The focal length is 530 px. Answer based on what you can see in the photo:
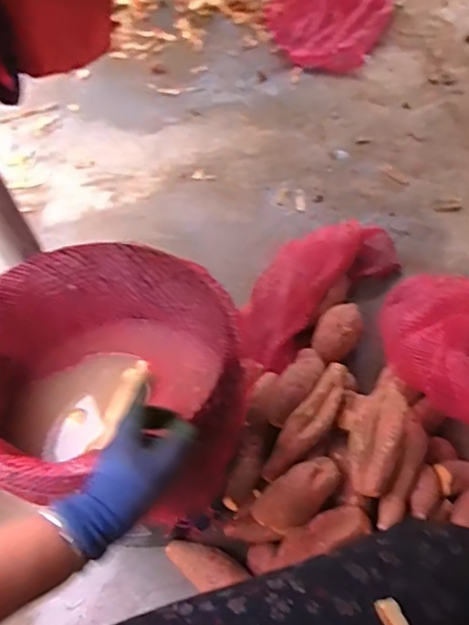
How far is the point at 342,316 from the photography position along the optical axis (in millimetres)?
995

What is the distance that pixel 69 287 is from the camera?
2.535ft

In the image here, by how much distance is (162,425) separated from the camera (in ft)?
1.755

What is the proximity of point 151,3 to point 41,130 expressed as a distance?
1.977 ft

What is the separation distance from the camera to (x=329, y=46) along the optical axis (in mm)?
1631

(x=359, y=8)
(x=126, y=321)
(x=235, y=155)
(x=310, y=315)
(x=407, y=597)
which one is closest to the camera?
(x=407, y=597)

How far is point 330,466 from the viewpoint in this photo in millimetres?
727

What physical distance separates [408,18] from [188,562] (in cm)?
166.7

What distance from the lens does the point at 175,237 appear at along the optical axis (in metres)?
1.265

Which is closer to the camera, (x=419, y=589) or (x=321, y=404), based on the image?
(x=419, y=589)

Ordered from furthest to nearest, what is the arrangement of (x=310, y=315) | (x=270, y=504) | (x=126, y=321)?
(x=310, y=315)
(x=126, y=321)
(x=270, y=504)

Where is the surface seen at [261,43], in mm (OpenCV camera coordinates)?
(93, -738, 1697)

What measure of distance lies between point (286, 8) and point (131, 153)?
2.113 ft

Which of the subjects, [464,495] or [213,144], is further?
[213,144]

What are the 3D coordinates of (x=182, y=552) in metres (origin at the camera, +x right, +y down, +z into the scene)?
(-0.083, 0.380, 0.803)

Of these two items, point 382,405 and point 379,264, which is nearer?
point 382,405

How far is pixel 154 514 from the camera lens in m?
0.657

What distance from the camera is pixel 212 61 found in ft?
5.576

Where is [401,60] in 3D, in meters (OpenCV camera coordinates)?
(0.474, -0.679, 1.589)

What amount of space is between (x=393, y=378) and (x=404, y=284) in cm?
22.1

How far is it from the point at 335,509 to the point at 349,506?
0.022m

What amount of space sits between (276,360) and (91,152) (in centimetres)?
79.1

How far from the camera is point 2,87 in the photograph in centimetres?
58.3
